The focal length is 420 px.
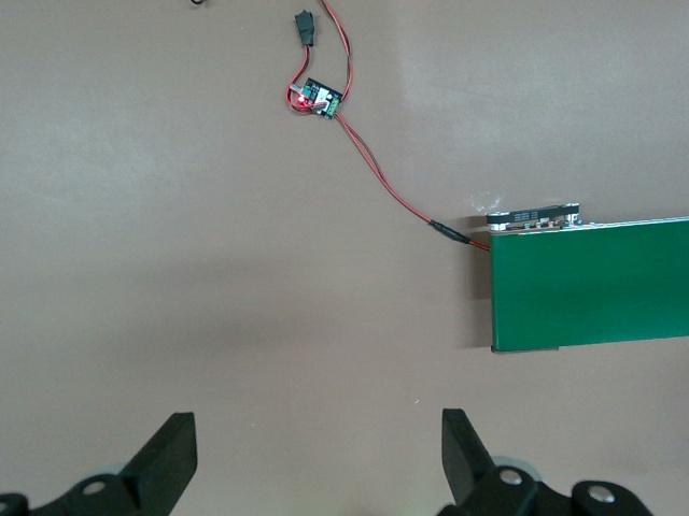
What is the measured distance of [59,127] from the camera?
1.810 ft

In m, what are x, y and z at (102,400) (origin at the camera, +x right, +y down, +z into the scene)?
(-0.373, 0.210, 0.630)

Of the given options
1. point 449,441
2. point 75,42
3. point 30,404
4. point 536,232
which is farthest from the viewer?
point 30,404

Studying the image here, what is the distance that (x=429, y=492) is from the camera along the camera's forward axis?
64.8 cm

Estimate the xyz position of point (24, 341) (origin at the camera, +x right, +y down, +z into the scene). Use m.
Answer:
(-0.480, 0.117, 0.613)

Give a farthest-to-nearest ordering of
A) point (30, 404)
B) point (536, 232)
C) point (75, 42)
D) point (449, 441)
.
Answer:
point (30, 404) → point (75, 42) → point (536, 232) → point (449, 441)

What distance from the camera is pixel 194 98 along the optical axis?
541 millimetres

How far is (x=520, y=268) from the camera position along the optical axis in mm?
507

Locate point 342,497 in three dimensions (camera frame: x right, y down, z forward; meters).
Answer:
(-0.008, 0.370, 0.653)

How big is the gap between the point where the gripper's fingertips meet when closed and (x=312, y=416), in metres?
0.494

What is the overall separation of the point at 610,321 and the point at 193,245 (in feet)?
1.815

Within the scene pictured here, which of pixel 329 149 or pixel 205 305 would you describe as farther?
pixel 205 305

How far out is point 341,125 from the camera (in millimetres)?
543

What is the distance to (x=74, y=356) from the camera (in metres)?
0.616

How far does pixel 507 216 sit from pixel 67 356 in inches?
25.63

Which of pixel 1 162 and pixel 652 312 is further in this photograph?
pixel 1 162

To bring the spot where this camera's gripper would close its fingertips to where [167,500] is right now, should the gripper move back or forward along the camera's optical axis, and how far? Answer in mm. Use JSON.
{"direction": "back", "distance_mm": 38}

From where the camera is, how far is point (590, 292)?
0.508 meters

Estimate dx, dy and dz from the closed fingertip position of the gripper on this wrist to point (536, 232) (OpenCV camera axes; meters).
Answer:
(0.236, -0.098, 0.333)

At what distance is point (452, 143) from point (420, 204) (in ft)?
0.293

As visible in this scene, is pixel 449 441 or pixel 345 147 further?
pixel 345 147

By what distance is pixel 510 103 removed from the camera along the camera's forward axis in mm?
533

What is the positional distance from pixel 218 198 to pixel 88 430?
16.57 inches

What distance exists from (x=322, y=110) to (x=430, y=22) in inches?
6.78

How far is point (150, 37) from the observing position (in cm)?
52.7

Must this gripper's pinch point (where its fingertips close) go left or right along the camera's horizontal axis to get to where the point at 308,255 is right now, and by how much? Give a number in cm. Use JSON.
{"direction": "left", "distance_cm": 4.4}

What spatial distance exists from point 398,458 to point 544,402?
233 mm
